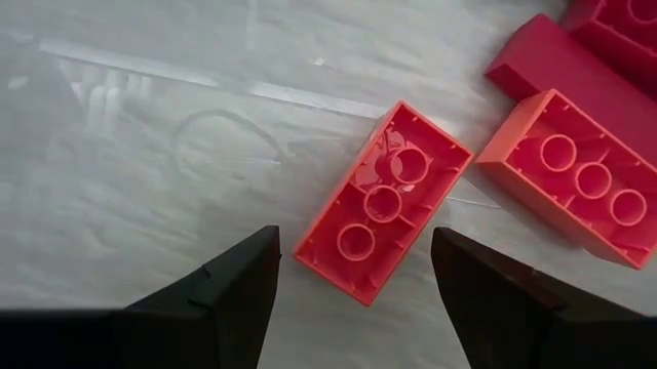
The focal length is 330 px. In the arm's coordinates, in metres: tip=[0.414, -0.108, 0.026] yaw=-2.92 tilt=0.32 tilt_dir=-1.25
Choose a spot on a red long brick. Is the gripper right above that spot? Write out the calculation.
Red long brick: at (383, 201)
Going straight down, the gripper lands at: (358, 237)
Error right in the picture ≈ 0.009 m
Error up in the picture ≈ 0.013 m
Picture right, in the arm's axes = (cos(yaw), sin(yaw)) = (cos(-2.92), sin(-2.92)) = (-0.976, -0.220)
Picture up, in the arm's axes = (-sin(yaw), cos(yaw)) = (0.220, -0.976)
Move = error right · picture right + error up · picture up = 0.009 · (-0.976, -0.220) + 0.013 · (0.220, -0.976) = (-0.006, -0.015) m
Goal = tip + move = (0.414, -0.108) + (-0.006, -0.015) = (0.408, -0.123) m
Distance to move = √((-0.006)² + (-0.015)²) = 0.016 m
Lined up (within 0.02 m)? 0.016 < 0.02, so yes
